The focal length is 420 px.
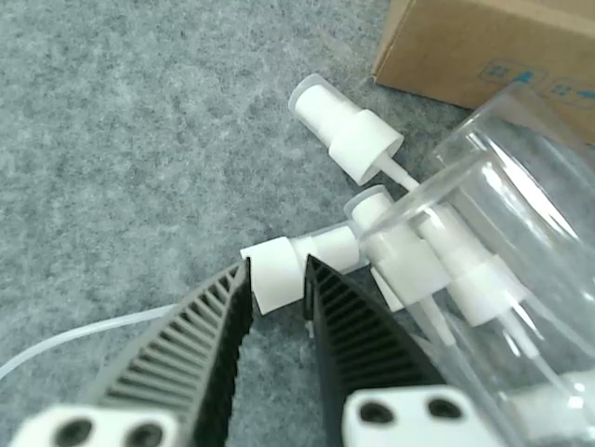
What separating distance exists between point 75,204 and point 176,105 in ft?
0.186

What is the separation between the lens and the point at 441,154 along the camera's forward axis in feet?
0.554

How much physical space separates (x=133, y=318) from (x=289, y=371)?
0.206 feet

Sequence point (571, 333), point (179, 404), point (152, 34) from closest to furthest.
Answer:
point (179, 404) < point (571, 333) < point (152, 34)

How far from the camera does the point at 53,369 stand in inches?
6.11

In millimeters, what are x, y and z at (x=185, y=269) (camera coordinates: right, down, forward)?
(-44, 16, 162)

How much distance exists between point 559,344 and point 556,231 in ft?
0.126

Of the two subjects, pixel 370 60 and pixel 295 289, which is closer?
pixel 295 289

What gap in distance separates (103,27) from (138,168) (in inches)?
2.62

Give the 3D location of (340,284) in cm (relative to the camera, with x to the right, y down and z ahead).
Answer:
(1.2, 1.6, 11.8)

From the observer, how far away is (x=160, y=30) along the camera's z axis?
0.599ft

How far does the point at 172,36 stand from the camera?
182 mm

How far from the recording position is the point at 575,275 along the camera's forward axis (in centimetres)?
14.4

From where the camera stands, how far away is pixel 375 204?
0.155 m

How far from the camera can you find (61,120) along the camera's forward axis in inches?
6.84

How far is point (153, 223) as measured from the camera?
16.6 cm

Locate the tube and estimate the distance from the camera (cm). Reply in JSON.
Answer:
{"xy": [85, 330], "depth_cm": 15.8}

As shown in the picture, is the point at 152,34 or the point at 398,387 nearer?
the point at 398,387
